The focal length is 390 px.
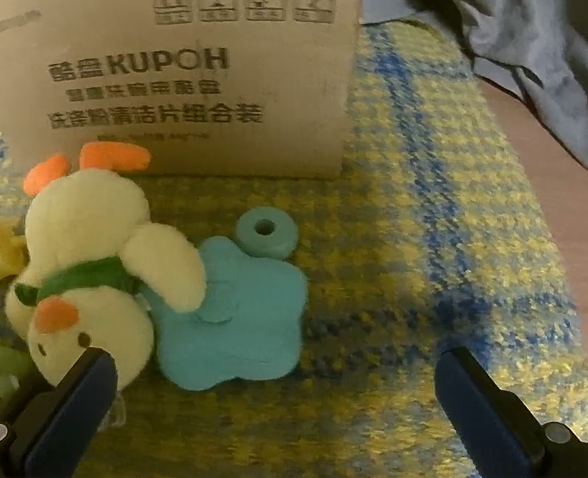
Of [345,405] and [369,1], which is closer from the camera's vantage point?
[345,405]

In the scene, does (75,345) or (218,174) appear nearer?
(75,345)

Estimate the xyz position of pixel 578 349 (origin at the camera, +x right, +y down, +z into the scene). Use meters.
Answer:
(0.166, 0.063, 0.175)

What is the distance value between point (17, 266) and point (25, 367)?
76 millimetres

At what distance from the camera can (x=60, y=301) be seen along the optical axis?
0.133 metres

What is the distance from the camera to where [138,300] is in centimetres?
15.6

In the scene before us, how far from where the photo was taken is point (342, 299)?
196 mm

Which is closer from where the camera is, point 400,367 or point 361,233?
point 400,367

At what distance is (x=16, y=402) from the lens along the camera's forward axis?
0.122 metres

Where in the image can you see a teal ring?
[265,233]

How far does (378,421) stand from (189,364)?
0.087m

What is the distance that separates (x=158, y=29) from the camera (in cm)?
15.6

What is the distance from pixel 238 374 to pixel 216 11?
0.160 m

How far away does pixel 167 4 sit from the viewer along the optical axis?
0.146m

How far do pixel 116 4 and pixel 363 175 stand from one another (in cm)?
17.8

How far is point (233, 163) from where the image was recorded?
9.12 inches

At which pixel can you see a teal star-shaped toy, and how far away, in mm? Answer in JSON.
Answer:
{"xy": [232, 327], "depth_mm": 162}

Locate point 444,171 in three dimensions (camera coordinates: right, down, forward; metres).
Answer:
(0.106, -0.047, 0.255)

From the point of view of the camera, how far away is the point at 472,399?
8.4 centimetres
